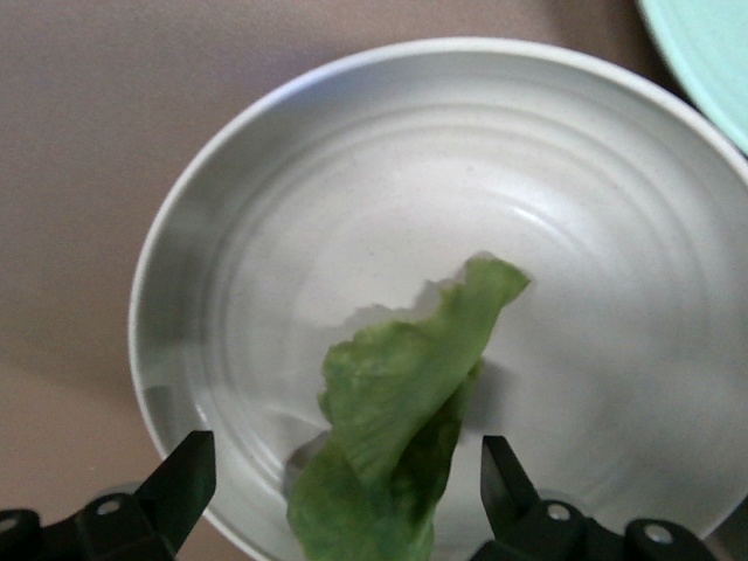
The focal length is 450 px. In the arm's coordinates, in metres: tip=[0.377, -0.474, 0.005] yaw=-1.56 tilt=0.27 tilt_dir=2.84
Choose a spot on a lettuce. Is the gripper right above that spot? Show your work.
Lettuce: at (365, 497)
Where the gripper would land: (349, 456)
Offset right in the picture: about 0.009 m
Offset up in the picture: about 0.009 m, after correcting for the viewing angle (in raw pixels, the point is below the landing spot)
Picture right, in the arm's axes = (cos(yaw), sin(yaw)) = (cos(-1.56), sin(-1.56)) = (0.011, -1.000)
Picture up, in the arm's axes = (-sin(yaw), cos(yaw)) = (1.000, 0.011)
Move = offset right * picture right + offset up * picture up = 0.009 * (0.011, -1.000) + 0.009 * (1.000, 0.011) = (0.009, -0.009) m
Goal = tip + move = (0.377, -0.474) + (0.009, -0.009) = (0.386, -0.483) m
Length of the move = sqrt(0.009^2 + (-0.009)^2) = 0.013 m
Lined up (within 0.02 m)? 0.013 < 0.02, so yes
